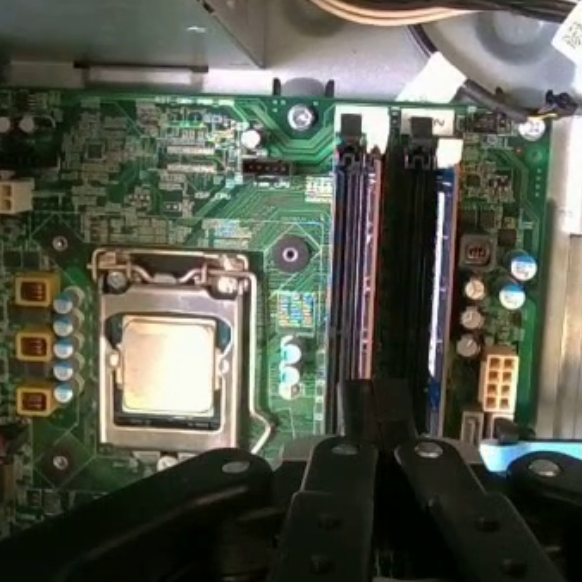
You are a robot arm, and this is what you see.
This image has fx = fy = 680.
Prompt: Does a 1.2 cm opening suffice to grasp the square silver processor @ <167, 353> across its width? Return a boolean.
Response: False

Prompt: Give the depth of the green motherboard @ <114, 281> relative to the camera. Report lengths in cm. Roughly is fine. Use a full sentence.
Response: The green motherboard @ <114, 281> lies at roughly 22 cm from the camera.

